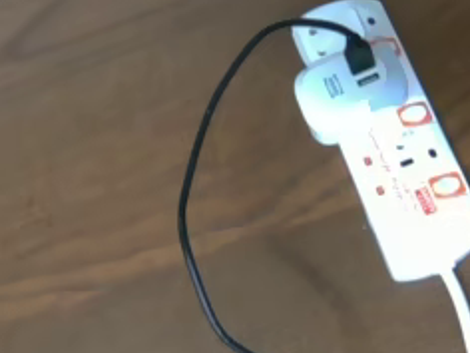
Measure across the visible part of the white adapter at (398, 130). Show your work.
True span ~ 6.6 cm
Opposite edges: (344, 157), (435, 112)
Span in the image = sqrt((435 - 344)**2 + (157 - 112)**2) = 102 px
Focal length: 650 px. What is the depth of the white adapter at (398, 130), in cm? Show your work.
Depth = focal length * true span / span in the image = 650 * 6.6 / 102 = 42.1 cm
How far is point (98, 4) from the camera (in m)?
0.57
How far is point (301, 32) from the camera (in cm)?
46.9
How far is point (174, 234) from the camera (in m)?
0.49
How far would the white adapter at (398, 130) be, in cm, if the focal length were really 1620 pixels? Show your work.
Depth = focal length * true span / span in the image = 1620 * 6.6 / 102 = 104.8 cm
